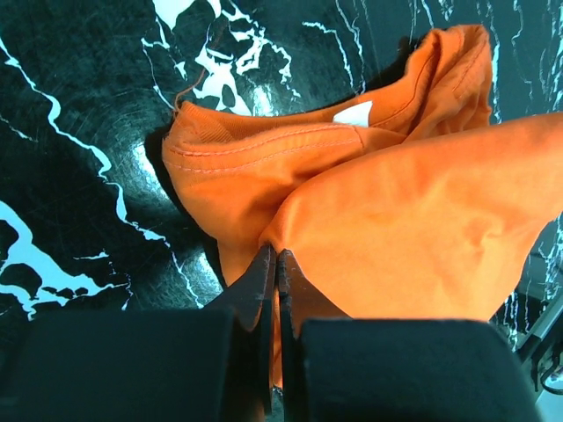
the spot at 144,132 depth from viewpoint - 13.5 centimetres.
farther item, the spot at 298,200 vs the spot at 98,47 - The spot at 298,200.
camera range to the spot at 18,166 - 11.5 centimetres.
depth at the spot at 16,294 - 12.2 centimetres.
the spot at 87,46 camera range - 11.9 centimetres.
